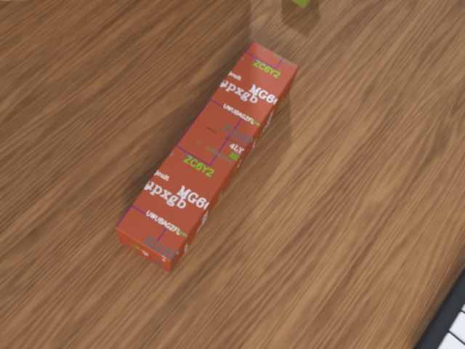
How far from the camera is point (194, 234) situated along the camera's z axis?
34.9cm

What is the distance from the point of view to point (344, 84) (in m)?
0.431

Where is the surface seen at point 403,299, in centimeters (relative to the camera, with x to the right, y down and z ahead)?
(12.8, 9.4, 35.7)

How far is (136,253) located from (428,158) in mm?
256

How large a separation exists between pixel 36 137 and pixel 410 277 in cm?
31.1

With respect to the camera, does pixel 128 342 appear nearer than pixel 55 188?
Yes

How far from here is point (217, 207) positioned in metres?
0.370

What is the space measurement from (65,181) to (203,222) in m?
0.111

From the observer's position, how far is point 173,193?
1.086 feet

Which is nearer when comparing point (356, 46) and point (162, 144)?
point (162, 144)

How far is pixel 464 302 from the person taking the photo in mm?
346

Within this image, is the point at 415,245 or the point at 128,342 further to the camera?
the point at 415,245

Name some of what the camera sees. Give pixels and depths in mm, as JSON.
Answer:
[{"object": "box", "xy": [206, 158], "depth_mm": 344}]

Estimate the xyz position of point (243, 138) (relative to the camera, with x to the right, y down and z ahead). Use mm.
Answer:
(8, -27, 354)

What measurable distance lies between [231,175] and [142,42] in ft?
0.512

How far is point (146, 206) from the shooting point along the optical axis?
0.325 m

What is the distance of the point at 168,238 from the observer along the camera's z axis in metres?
0.318

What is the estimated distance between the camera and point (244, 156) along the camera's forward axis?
14.74 inches
